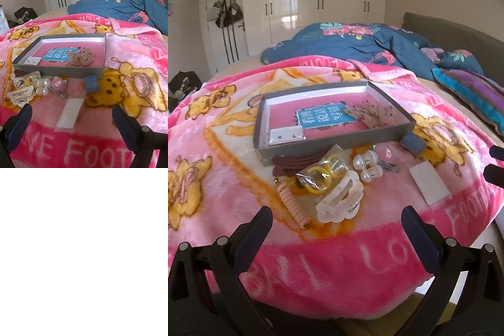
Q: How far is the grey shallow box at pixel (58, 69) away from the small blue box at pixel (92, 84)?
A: 4.0 inches
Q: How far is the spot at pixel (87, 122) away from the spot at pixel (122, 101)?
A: 3.6 inches
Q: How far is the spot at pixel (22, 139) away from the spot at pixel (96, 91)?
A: 7.9 inches
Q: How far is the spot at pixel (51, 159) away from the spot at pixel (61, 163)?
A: 0.8 inches
